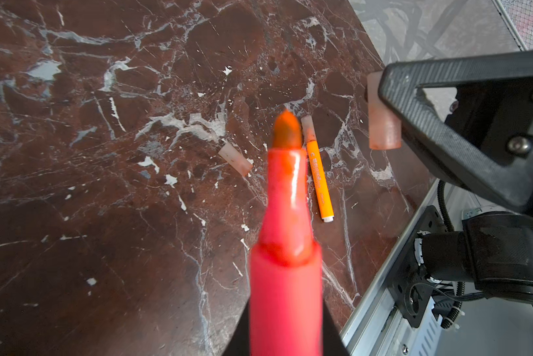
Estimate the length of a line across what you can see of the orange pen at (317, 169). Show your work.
True size: about 13.4 cm
Endpoints: (306, 116), (328, 221)
Apparent size = sqrt((328 - 306)^2 + (221 - 116)^2) = 107 px
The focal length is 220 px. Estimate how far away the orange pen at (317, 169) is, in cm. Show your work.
Depth = focal length * true size / apparent size = 220 * 13.4 / 107 = 27.6 cm
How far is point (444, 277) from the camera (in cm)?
31.3
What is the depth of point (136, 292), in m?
0.164
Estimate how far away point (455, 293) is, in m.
0.351
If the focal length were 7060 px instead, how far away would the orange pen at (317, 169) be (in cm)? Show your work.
Depth = focal length * true size / apparent size = 7060 * 13.4 / 107 = 884.1 cm
